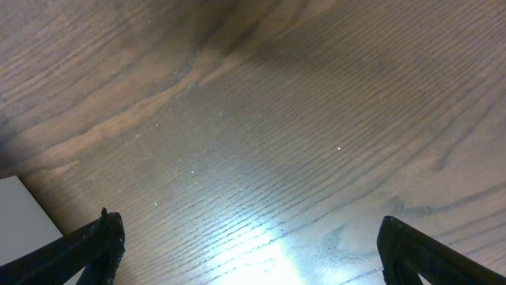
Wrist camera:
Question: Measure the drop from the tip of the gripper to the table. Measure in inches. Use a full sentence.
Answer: To bring its tips level with the table, the hand must descend 5.8 inches.

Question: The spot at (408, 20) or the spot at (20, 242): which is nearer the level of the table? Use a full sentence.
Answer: The one that's lower is the spot at (408, 20).

